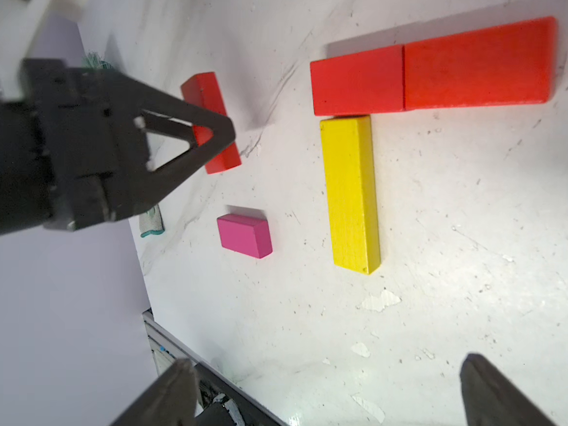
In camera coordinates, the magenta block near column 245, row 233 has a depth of 286 millimetres.
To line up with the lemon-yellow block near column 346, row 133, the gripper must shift right.
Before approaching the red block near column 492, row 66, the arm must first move 66 millimetres right and 69 millimetres up.
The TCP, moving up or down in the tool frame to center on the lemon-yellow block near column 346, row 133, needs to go 29 millimetres up.
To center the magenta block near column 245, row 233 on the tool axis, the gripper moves 72 millimetres left and 73 millimetres down.
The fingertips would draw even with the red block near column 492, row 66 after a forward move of 77 millimetres.
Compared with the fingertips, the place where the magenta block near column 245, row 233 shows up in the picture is higher.
